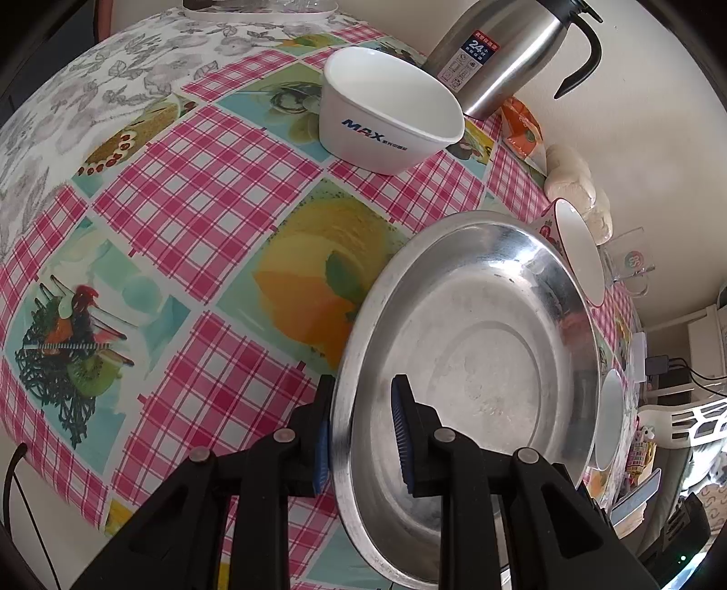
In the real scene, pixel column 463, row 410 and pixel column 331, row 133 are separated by 8 inches, point to point.
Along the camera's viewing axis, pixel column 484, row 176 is 10 inches out.
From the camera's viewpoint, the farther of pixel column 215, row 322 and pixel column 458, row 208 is pixel column 458, row 208.
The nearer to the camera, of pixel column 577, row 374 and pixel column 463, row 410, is pixel column 463, row 410.
